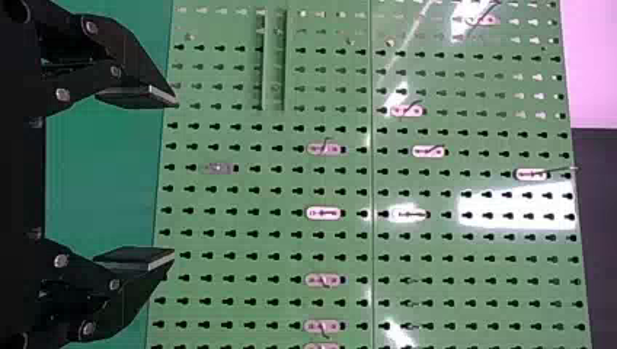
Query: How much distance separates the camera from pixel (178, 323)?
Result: about 77.8 centimetres
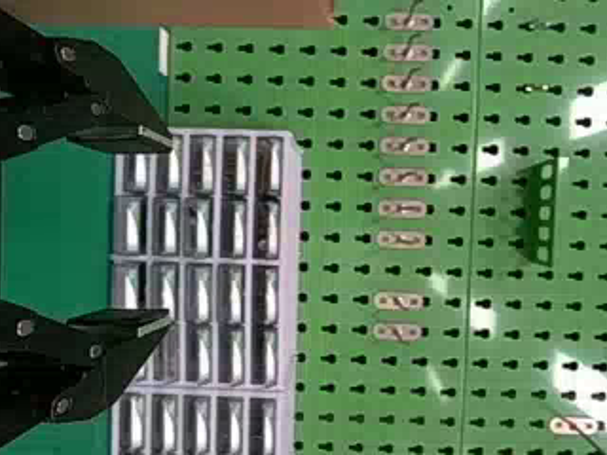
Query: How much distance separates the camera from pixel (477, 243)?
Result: about 70.3 centimetres
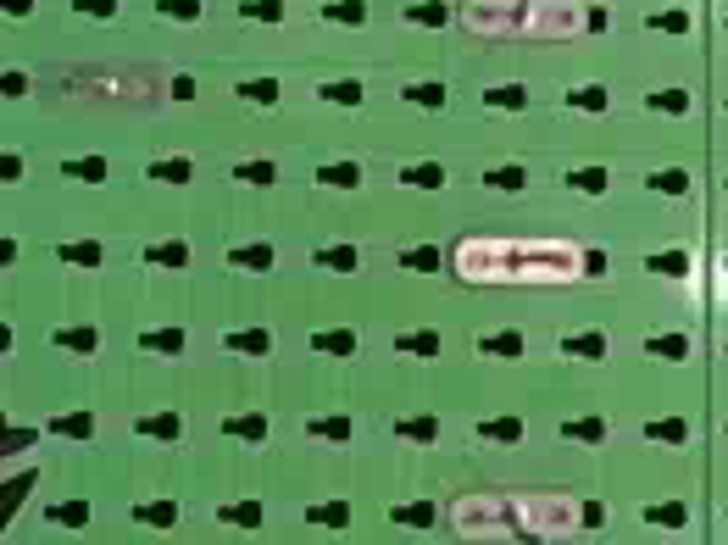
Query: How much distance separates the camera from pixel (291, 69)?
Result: about 81.1 centimetres
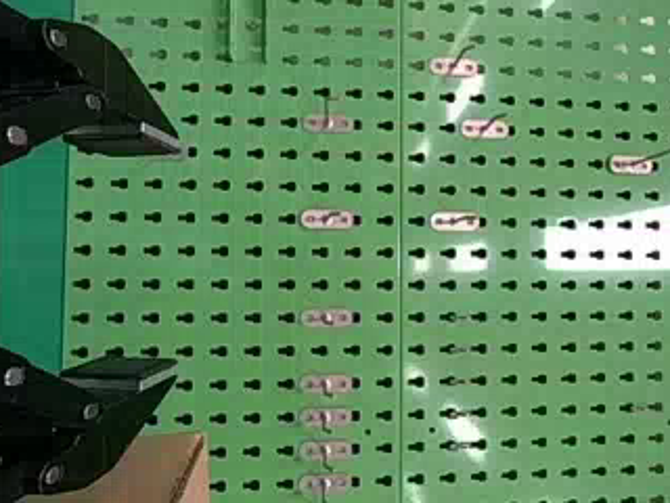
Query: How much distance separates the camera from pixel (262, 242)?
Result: about 76.9 centimetres
